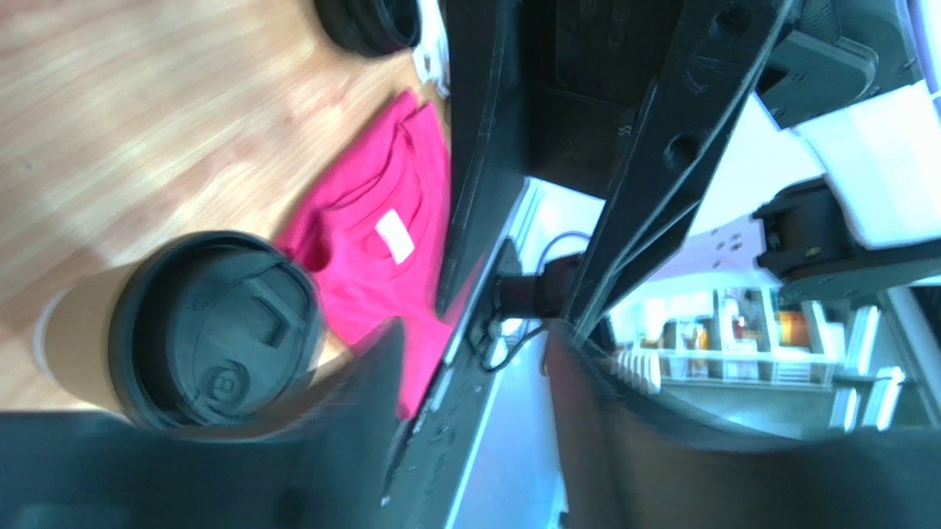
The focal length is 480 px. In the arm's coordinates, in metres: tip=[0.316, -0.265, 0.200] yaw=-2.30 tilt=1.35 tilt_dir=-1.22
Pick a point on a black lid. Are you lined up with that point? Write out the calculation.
Black lid: at (217, 320)
Going straight down, the gripper lands at: (253, 330)
Gap right in the image ≈ -0.017 m
Gap up in the image ≈ 0.004 m
Image right, in the arm's axes = (cos(yaw), sin(yaw)) = (cos(-2.30), sin(-2.30)) = (-0.666, -0.746)
Image up, in the arm's axes = (-sin(yaw), cos(yaw)) = (0.746, -0.666)
Move = gap right × image right + gap up × image up = -0.017 × (-0.666, -0.746) + 0.004 × (0.746, -0.666) = (0.014, 0.010) m
Target = tip + move = (0.316, -0.265) + (0.014, 0.010) = (0.330, -0.255) m
Length of the move = √(0.014² + 0.010²) = 0.017 m
Lined up (within 0.02 m)? 0.017 < 0.02, so yes
